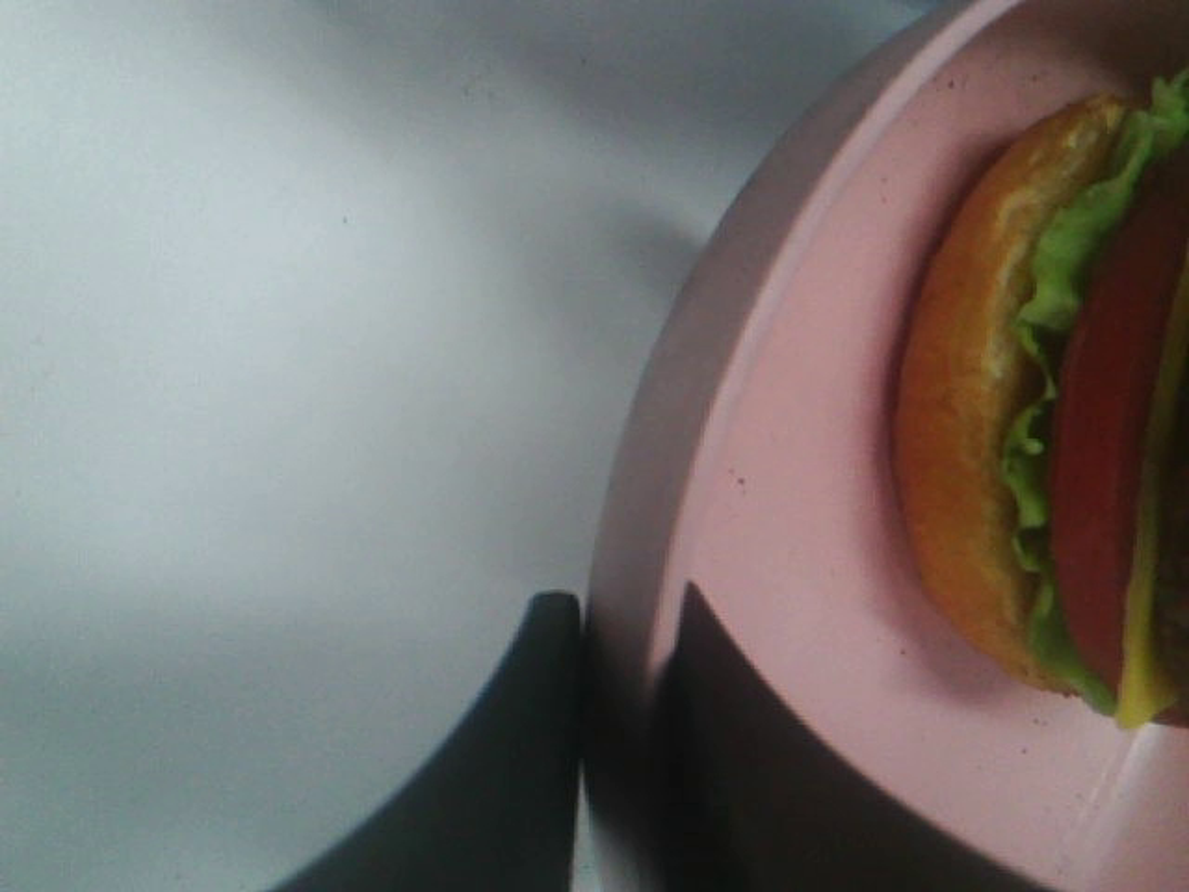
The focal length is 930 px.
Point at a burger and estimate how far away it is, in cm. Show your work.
Position in the image: (1043, 426)
Edge pixels: (1041, 121), (1041, 686)
Span in the image = 686 − 121 = 565 px
Physical span ≈ 8.9 cm
Distance = focal length × physical span / span in the image = 930 × 8.9 / 565 = 14.6 cm
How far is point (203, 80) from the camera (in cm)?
18.9
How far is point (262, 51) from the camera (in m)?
0.195
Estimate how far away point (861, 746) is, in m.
0.151
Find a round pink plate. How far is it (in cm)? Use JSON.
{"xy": [753, 493], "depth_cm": 13.3}
